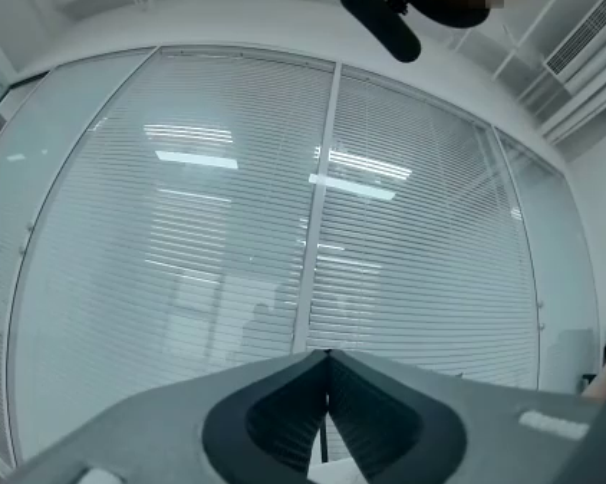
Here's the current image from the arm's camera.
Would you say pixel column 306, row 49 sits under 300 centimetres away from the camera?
yes
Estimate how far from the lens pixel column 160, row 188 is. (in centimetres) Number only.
66.3
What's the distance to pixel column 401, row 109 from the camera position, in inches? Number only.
37.2
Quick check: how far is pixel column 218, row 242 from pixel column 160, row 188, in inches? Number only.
11.5
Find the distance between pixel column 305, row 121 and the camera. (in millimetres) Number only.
828
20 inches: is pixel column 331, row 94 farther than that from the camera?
yes
